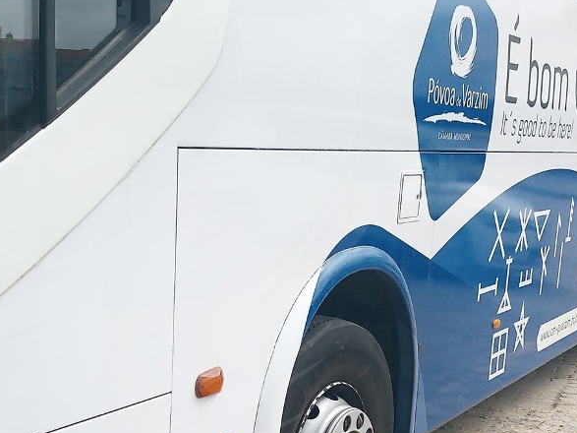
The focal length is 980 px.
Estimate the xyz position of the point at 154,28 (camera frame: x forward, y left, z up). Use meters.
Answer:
(2.62, 0.35, 0.49)

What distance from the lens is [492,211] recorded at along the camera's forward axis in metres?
5.02

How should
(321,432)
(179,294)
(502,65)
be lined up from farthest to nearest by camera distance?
(502,65) > (321,432) > (179,294)

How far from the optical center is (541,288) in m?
5.95

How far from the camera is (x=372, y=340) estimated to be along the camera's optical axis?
404 centimetres

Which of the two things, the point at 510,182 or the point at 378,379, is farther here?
the point at 510,182

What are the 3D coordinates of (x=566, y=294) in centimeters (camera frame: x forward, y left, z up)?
(653, -189, -53)

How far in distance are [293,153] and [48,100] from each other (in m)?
1.13

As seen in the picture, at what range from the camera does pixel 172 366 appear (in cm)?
280

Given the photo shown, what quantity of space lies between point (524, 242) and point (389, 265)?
1.77m

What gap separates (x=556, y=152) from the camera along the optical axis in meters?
6.00

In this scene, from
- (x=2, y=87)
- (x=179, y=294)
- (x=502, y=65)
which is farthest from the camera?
(x=502, y=65)

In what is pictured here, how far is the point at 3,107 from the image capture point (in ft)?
7.43

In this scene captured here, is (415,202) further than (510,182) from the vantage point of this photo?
No

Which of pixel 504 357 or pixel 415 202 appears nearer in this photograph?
pixel 415 202

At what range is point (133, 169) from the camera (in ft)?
8.46

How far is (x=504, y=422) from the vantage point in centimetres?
637

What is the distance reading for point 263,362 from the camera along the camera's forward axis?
326cm

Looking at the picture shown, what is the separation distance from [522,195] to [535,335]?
1.04 m

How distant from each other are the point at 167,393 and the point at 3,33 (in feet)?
3.58

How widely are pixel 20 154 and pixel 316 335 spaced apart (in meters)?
1.66

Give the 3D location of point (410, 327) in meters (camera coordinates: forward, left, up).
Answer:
(4.24, -0.53, -0.48)

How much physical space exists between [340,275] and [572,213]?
3248mm
